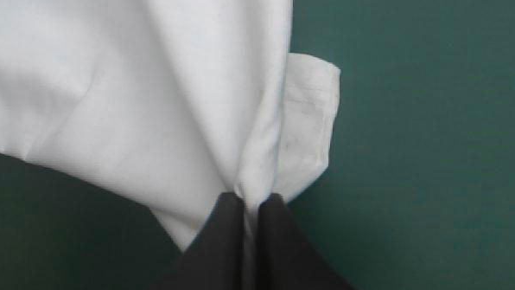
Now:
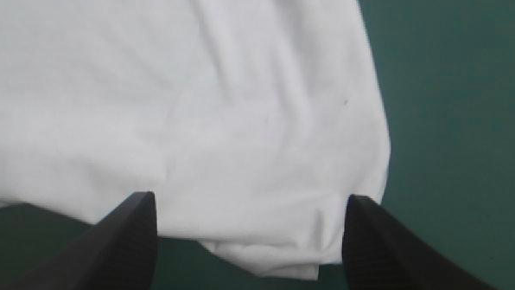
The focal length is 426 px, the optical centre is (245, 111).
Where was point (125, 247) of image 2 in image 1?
on the gripper
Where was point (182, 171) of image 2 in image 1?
out of view
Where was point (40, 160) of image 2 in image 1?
out of view
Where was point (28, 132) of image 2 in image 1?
out of view
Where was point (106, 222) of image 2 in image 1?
on the gripper
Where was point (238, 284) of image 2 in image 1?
out of view
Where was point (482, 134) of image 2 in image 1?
out of view
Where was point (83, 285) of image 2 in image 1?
on the gripper
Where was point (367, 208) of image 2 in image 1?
on the gripper
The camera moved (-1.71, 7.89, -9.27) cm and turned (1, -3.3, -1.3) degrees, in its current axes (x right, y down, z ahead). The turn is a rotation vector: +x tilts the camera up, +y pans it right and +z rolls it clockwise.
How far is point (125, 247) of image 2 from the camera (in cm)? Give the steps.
Same point in image 1: it moves with the camera, so can't triangulate
Depth ≈ 9.5 cm
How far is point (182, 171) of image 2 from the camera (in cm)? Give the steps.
Same point in image 1: out of view, so can't triangulate
Depth ≈ 28.8 cm
